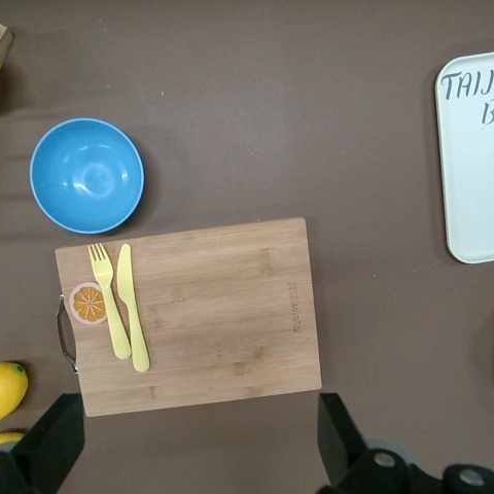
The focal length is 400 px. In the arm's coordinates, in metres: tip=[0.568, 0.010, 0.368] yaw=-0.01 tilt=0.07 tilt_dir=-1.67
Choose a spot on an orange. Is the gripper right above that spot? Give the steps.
Orange: pixel (86, 301)
Where the gripper would land: (220, 255)
Offset right in the picture ≈ -0.177 m
Offset up in the picture ≈ -0.057 m
Picture right, in the arm's axes = (cos(yaw), sin(yaw)) = (cos(-0.01), sin(-0.01)) = (1.000, -0.010)
Picture up, in the arm's axes = (-sin(yaw), cos(yaw)) = (0.010, 1.000)
Move = offset right · picture right + offset up · picture up = -0.177 · (1.000, -0.010) + (-0.057) · (0.010, 1.000) = (-0.178, -0.055) m
Target = tip + move = (0.568, 0.010) + (-0.178, -0.055) = (0.390, -0.045) m
Length of the move = √((-0.178)² + (-0.055)²) = 0.186 m
Lined up (within 0.02 m)? 0.186 ≥ 0.02, so no
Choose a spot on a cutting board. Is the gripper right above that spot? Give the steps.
Cutting board: pixel (226, 308)
Where the gripper would land: (220, 255)
Offset right in the picture ≈ 0.007 m
Offset up in the picture ≈ -0.071 m
Picture right, in the arm's axes = (cos(yaw), sin(yaw)) = (cos(-0.01), sin(-0.01)) = (1.000, -0.010)
Picture up, in the arm's axes = (-sin(yaw), cos(yaw)) = (0.010, 1.000)
Move = offset right · picture right + offset up · picture up = 0.007 · (1.000, -0.010) + (-0.071) · (0.010, 1.000) = (0.006, -0.071) m
Target = tip + move = (0.568, 0.010) + (0.006, -0.071) = (0.574, -0.061) m
Length of the move = √(0.006² + (-0.071)²) = 0.071 m
Lined up (within 0.02 m)? 0.071 ≥ 0.02, so no
